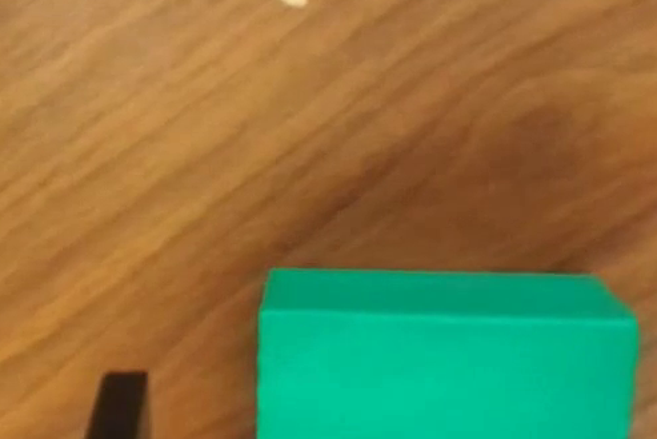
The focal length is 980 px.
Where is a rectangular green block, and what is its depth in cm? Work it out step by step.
Location: (447, 376)
Endpoints: (257, 369), (633, 382)
Apparent size = sqrt((633 - 257)^2 + (382 - 369)^2) = 376 px
True size: about 6.0 cm
Distance = focal length * true size / apparent size = 980 * 6.0 / 376 = 15.6 cm
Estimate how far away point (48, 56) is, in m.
0.181
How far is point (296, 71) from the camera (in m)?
0.179
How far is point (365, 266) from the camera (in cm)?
18.8
